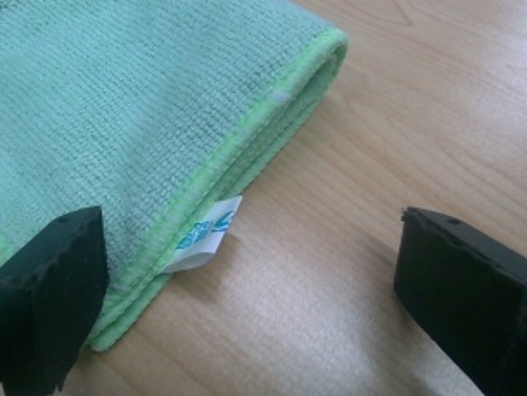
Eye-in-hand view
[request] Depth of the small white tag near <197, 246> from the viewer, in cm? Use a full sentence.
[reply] From the lens, the small white tag near <197, 246> is about 8.4cm away.
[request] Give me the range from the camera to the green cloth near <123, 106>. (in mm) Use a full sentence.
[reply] The green cloth near <123, 106> lies at roughly 100mm from the camera.
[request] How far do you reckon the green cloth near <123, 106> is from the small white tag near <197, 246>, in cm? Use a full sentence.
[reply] The segment joining the green cloth near <123, 106> and the small white tag near <197, 246> has a length of 4.4cm.
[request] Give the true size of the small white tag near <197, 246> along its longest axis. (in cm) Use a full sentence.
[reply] In real life, the small white tag near <197, 246> is about 2.2cm long.
